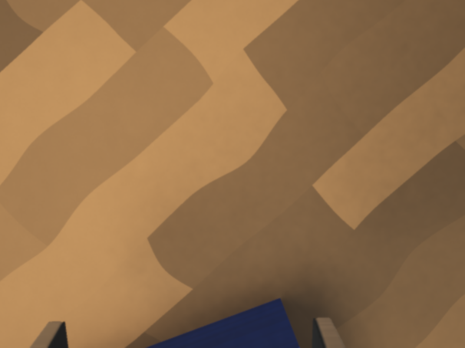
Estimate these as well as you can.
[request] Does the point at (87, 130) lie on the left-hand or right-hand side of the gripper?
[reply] left
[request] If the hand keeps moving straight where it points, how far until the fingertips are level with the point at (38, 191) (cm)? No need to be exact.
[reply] approx. 5 centimetres
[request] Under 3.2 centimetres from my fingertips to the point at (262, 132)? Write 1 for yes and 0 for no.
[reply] 0
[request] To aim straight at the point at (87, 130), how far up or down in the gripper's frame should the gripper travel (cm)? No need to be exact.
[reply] up: 5 centimetres
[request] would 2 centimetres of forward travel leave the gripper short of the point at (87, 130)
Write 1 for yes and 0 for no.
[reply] 1
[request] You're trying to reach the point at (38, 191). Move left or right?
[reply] left
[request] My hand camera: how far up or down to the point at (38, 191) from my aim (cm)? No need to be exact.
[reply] up: 3 centimetres
